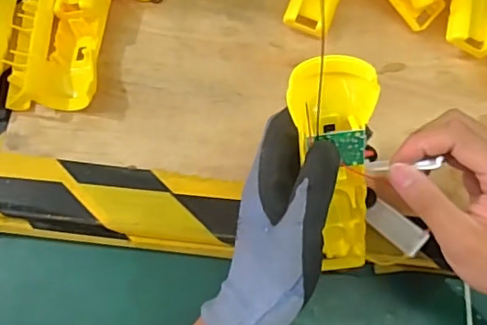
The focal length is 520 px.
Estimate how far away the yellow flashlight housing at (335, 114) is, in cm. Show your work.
Opposite edges: (333, 55), (333, 269)
Physical span ~ 13.7 cm
Span in pixels = 269 - 55 = 214 px
Depth = focal length * physical span / span in pixels = 520 * 13.7 / 214 = 33.3 cm
